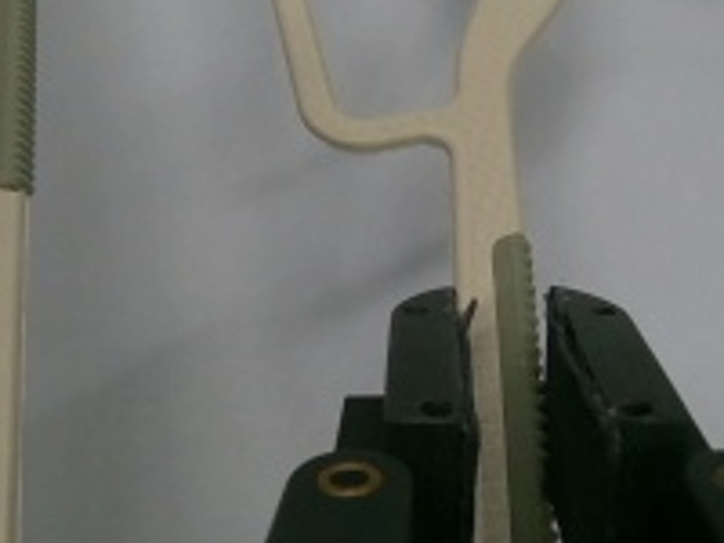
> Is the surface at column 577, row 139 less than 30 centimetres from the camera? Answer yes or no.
yes
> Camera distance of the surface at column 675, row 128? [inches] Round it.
7 inches
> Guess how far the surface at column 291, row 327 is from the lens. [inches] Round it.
6 inches
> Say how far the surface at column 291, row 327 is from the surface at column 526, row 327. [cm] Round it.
7 centimetres
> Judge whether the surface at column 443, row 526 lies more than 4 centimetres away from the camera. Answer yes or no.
yes
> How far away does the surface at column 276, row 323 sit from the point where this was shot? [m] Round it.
0.15 metres
